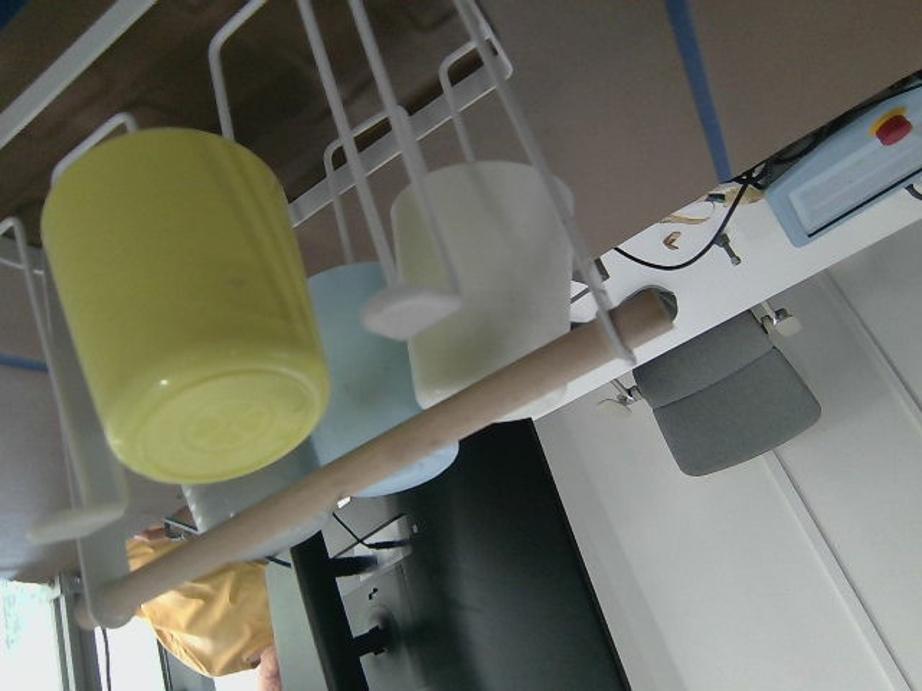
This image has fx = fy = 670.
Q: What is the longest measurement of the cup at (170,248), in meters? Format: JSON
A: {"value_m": 0.099}
